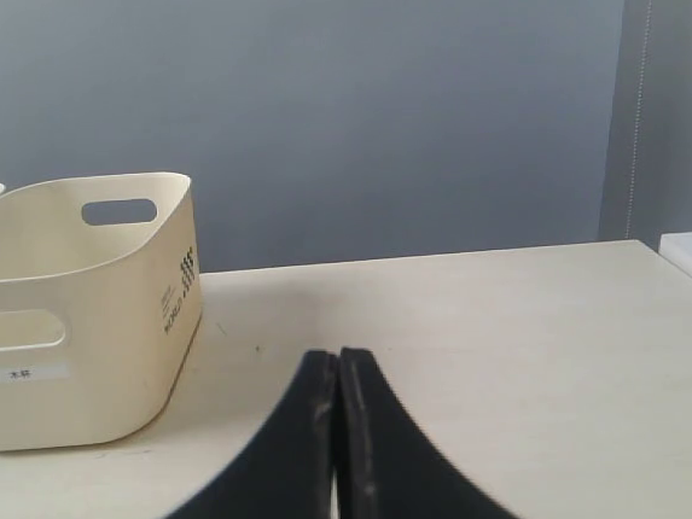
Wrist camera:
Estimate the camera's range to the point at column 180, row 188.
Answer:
58 centimeters
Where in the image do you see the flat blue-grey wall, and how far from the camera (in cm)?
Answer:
column 382, row 101, 93 centimeters
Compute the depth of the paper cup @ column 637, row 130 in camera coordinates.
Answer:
not in the image
